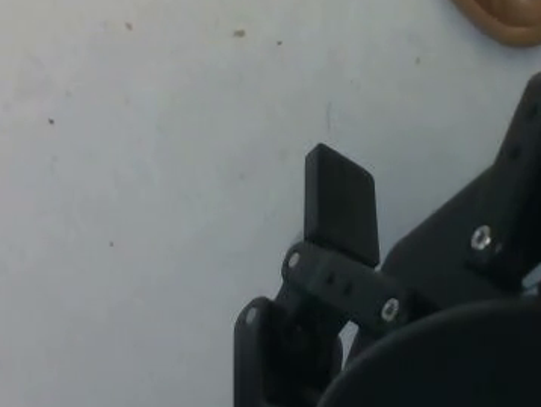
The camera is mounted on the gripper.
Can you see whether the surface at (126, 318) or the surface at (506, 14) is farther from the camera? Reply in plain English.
The surface at (126, 318) is the more distant one.
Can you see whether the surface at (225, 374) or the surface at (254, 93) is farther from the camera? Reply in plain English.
The surface at (225, 374) is the more distant one.
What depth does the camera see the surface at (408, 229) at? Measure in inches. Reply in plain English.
I'd estimate 16.4 inches.
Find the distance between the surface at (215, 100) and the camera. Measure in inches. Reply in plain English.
16.4 inches from the camera.
